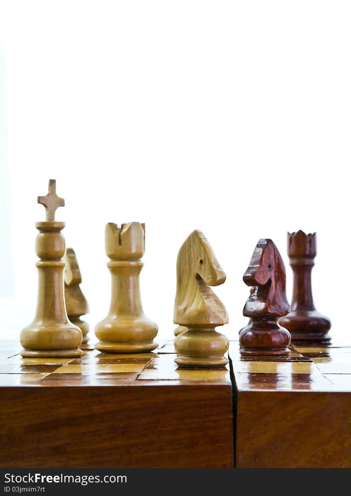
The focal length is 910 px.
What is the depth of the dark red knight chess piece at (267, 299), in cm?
43.0
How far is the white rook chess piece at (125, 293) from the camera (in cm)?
45.3
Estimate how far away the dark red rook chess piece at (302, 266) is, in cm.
49.6
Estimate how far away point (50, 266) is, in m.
0.441
